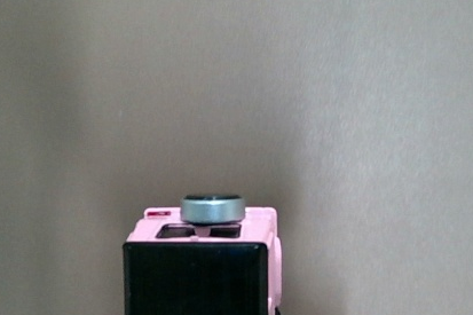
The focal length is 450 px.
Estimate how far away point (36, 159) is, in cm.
18.2
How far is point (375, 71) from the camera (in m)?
0.169
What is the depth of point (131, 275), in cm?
12.1
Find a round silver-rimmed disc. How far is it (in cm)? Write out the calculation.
Pixel: (200, 209)
Edge pixels: (181, 209), (244, 209)
Size in pixels = 244 - 181 = 63 px
Physical size ≈ 1.9 cm
Distance from the camera = focal length · physical size / size in pixels = 450 · 1.9 / 63 = 13.6 cm
